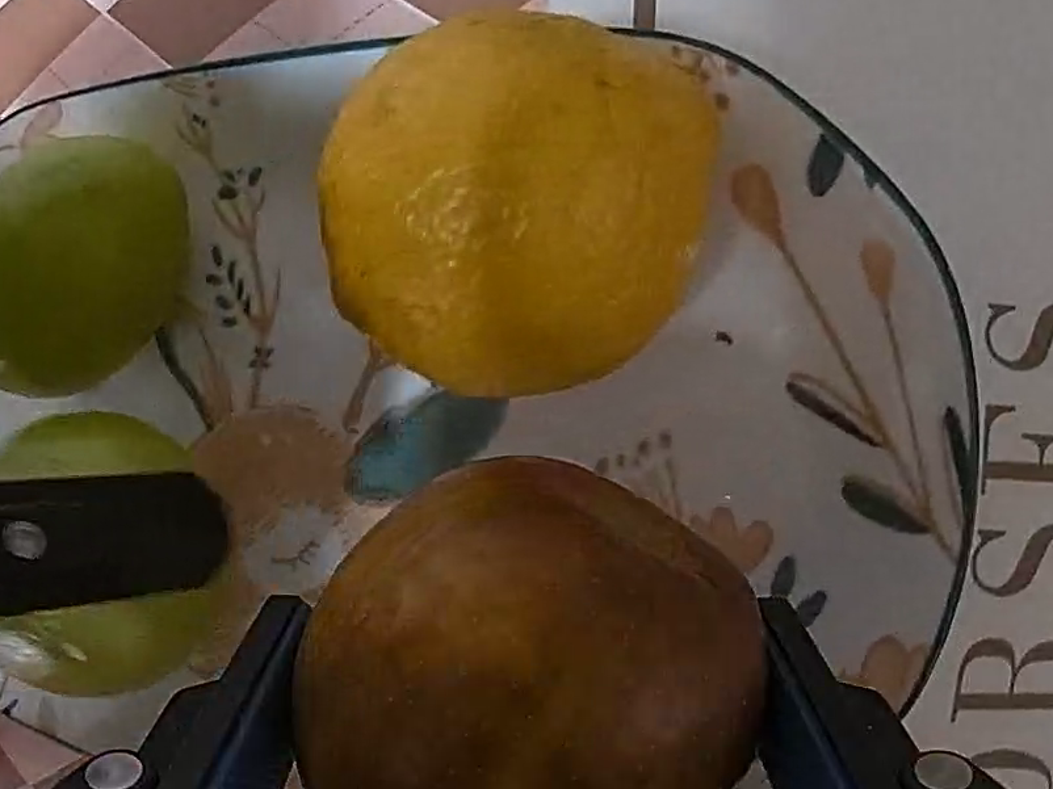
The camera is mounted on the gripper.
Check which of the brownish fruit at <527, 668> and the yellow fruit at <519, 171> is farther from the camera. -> The yellow fruit
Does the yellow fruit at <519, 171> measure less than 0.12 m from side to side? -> Yes
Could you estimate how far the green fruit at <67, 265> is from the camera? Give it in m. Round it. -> 0.14 m
